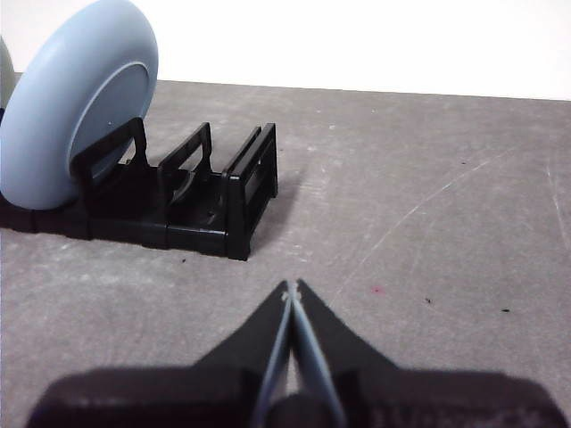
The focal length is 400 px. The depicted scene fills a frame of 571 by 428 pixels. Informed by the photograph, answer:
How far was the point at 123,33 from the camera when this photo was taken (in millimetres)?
303

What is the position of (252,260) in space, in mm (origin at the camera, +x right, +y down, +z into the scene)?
(-33, 40, 334)

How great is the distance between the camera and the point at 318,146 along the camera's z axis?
528 mm

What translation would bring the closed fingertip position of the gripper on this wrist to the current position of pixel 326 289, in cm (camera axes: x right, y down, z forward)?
(2.6, 3.2, 17.2)

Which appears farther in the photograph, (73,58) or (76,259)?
(76,259)

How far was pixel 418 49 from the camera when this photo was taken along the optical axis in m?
0.693

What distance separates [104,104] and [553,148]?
0.520 m

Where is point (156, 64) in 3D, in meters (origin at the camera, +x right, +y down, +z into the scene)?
(-0.129, -0.141, 0.384)

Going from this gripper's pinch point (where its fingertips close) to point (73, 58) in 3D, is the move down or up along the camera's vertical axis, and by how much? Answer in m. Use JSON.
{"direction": "up", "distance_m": 0.129}

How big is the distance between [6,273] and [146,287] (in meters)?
0.117

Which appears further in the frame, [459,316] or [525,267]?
[525,267]

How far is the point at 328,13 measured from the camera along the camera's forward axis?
27.19 inches

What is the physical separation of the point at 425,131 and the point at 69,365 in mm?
502

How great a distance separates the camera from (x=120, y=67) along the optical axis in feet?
1.028

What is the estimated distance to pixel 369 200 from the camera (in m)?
0.414

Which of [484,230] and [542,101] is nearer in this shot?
[484,230]

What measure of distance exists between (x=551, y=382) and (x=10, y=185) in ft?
1.254

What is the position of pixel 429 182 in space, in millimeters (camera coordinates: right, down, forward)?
(151, -34, 444)

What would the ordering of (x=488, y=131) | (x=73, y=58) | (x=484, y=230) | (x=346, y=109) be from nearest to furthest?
(x=73, y=58) < (x=484, y=230) < (x=488, y=131) < (x=346, y=109)

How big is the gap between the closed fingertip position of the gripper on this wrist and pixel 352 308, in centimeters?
16.6

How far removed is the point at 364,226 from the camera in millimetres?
375

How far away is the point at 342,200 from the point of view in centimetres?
41.5

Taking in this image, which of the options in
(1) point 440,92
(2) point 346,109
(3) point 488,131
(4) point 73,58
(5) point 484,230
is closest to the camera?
(4) point 73,58

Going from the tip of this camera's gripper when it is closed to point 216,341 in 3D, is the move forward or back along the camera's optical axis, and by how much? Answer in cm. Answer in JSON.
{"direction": "forward", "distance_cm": 13.1}

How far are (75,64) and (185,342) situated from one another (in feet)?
0.657

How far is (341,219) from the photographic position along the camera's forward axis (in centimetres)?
38.4

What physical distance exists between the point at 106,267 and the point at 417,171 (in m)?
0.338
